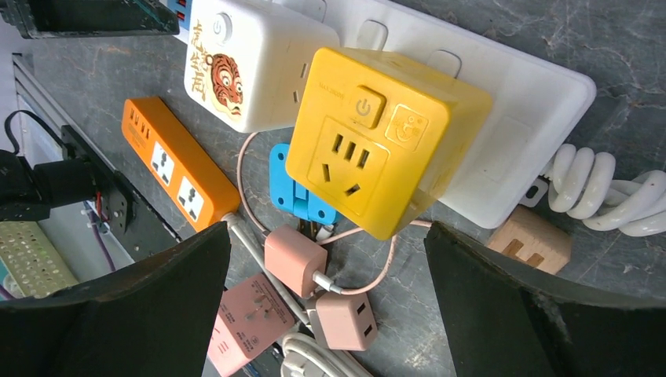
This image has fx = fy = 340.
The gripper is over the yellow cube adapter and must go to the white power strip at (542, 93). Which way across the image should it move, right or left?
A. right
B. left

A

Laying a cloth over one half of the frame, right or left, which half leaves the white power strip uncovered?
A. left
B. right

A

